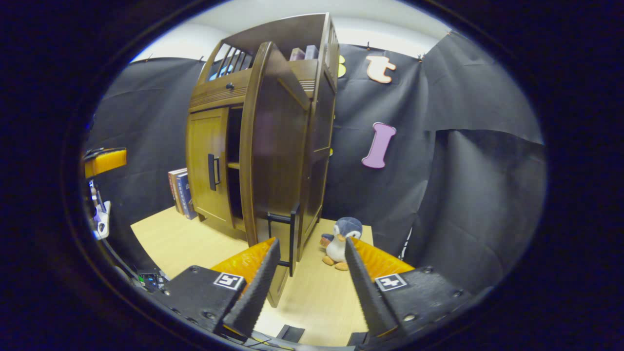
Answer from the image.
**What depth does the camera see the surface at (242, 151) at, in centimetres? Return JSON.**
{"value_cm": 11.6}

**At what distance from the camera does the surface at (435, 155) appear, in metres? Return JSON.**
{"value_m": 0.667}

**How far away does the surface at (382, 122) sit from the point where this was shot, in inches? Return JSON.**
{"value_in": 30.0}

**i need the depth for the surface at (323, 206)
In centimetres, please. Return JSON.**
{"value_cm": 96.5}

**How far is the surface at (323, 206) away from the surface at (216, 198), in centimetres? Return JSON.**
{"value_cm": 64.0}

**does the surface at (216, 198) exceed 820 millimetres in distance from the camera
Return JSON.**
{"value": false}

